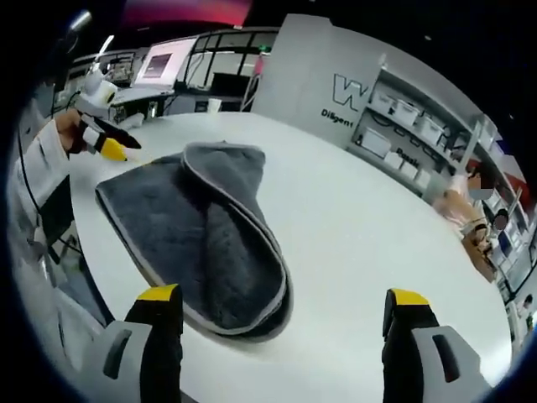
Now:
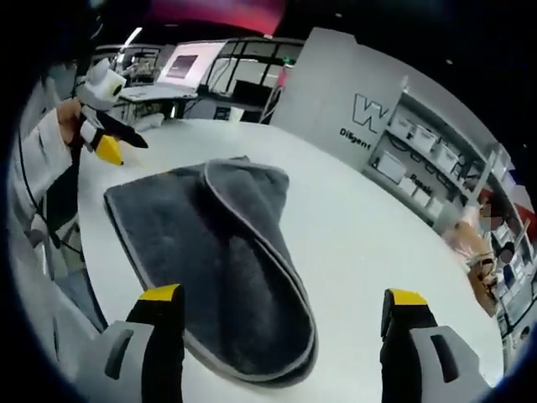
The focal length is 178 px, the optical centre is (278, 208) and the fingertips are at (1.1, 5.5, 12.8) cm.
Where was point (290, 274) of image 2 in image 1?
[262, 229]
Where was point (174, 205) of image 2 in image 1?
[159, 189]
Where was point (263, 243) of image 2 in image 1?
[236, 205]
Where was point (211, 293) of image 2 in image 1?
[194, 256]
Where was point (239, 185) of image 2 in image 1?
[216, 163]
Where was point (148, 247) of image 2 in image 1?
[138, 226]
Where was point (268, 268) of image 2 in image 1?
[243, 226]
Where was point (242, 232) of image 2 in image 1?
[219, 199]
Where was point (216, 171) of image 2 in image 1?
[193, 153]
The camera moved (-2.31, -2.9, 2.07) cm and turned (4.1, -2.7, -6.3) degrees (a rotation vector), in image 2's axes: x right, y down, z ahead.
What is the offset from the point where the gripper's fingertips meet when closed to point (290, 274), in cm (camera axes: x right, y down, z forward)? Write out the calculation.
Match in image 1: (262, 229)
Lens distortion: small
Corrected for the turn = (262, 229) rotated by (-4.1, 2.7, 6.3) degrees = (267, 240)
Shift in y = 240 - 274 = -34 px
Pixels from centre = 240 - 208 = 32 px
Depth = (focal length * move down - pixels from centre * move ahead) / shift = (178 * (-2.9) - 32 * 2.07) / (-34) = (-516.2 - 66.24) / (-34) = -582.44 / (-34) = 17.1 cm
Right of the camera ≈ 1.2 cm
Down from the camera ≈ 6.6 cm
Offset = (right, down, depth) - fingertips = (1.2, 6.6, 17.1) - (1.1, 5.5, 12.8) = (0.1, 1.1, 4.3) cm
If I closed now, would that point be between the fingertips? no
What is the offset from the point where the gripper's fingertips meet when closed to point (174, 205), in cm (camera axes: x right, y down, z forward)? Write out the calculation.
Match in image 1: (159, 189)
Lens distortion: too large to triangulate
Depth ≈ 22.5 cm
Right of the camera ≈ -15.2 cm
Down from the camera ≈ -0.4 cm
Offset = (right, down, depth) - fingertips = (-15.2, -0.4, 22.5) - (1.1, 5.5, 12.8) = (-16.3, -5.9, 9.7) cm
If I closed now, would that point be between the fingertips? no
